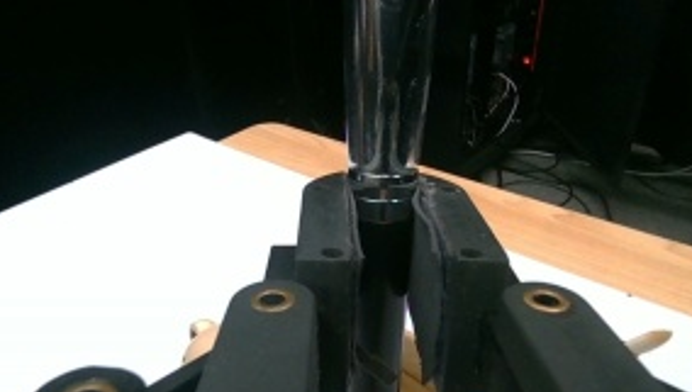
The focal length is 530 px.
Between point 218,183 and point 383,140, what's closest to the camera? Tell me briefly.
Point 383,140, I think.
Is point 678,52 less than 80cm out from the lens? (yes/no)
no
I'd like to know how much farther point 478,149 is than point 447,62 from where the camera is. Tell me briefly.
By about 31cm.
How far into the scene is point 673,205, counting from the camera? Tell me briefly.
Estimated at 160cm.
Work out how far point 120,54 is from the camera's viewpoint. Tell me briefly.
About 106cm from the camera.
How far are point 678,52 and point 478,149 from each other? Tell me briefly.
approx 61cm
Calculate the distance from point 447,62 to point 383,140. Tell me briefly.
Best guess: 137cm.
